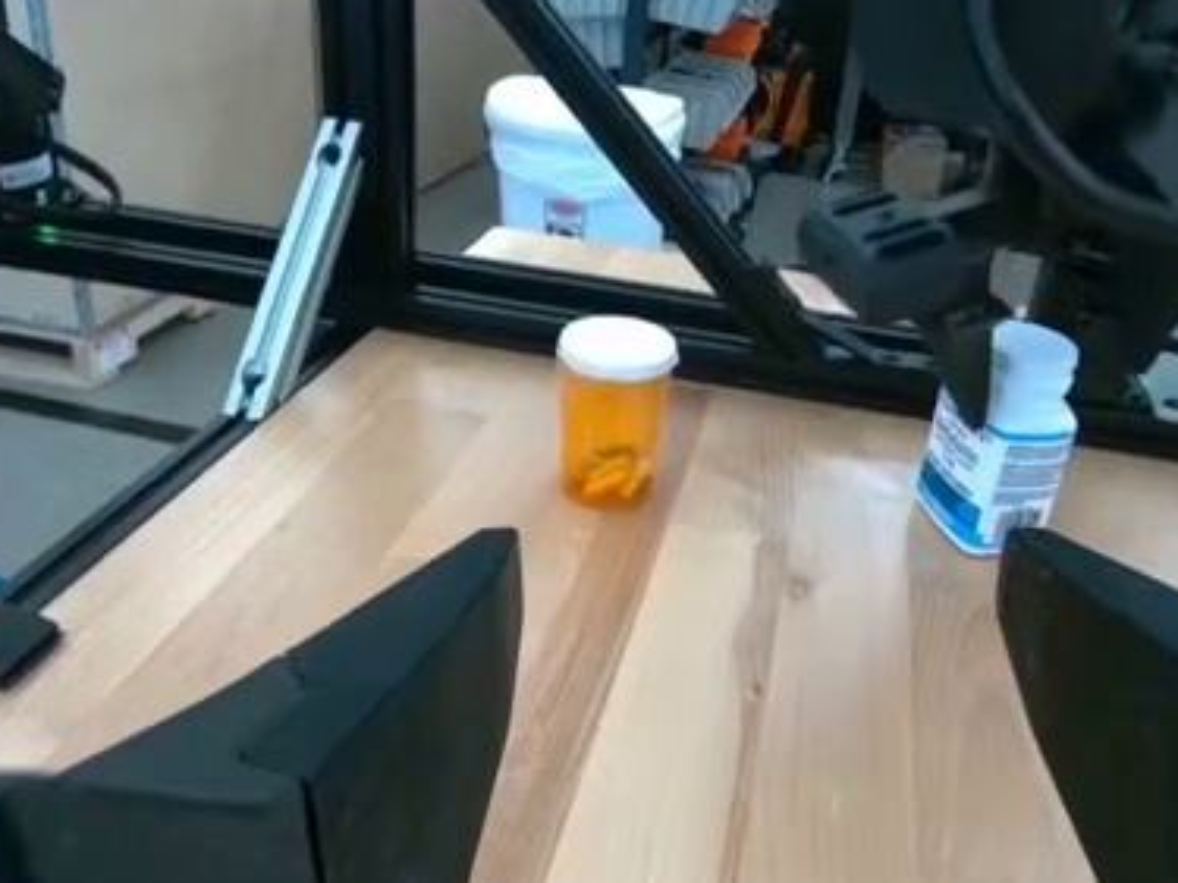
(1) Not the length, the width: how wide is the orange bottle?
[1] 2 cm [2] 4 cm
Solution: [2]
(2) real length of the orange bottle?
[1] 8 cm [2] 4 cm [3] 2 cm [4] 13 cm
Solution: [1]
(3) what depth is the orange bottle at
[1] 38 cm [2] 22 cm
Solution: [1]
